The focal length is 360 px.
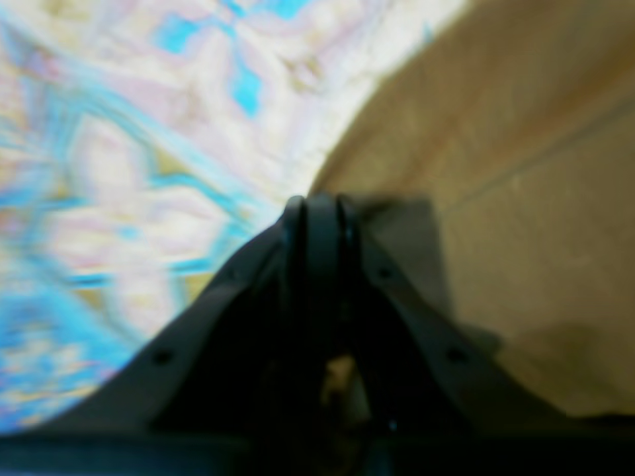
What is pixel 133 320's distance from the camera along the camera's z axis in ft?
0.505

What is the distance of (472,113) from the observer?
10.9 centimetres

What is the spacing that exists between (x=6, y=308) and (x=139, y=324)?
74 mm

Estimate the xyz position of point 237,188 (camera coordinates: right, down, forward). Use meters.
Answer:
(-0.030, -0.018, 0.135)

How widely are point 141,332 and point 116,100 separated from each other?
0.095 metres

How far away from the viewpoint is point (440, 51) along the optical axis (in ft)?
0.353

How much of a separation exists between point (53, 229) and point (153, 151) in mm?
63

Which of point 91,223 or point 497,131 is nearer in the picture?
point 497,131

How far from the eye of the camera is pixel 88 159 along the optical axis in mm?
147

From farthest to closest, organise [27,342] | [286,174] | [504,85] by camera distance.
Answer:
[27,342], [286,174], [504,85]

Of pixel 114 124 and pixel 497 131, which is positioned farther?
pixel 114 124

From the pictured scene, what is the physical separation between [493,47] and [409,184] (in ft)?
0.149

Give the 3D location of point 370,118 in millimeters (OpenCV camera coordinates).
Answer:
(17, -38, 114)

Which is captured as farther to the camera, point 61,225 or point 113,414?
point 61,225

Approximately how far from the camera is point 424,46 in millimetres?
110

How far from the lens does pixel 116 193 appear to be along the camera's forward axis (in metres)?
0.147

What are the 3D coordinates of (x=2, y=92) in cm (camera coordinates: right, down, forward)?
(-13.4, -6.2, 15.1)

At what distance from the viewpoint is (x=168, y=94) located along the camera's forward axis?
135 millimetres

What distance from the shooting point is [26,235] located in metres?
0.161

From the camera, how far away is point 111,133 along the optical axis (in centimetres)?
14.3

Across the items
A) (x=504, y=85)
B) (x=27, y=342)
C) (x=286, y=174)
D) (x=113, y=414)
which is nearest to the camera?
(x=113, y=414)

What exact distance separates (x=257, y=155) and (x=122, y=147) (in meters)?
0.057
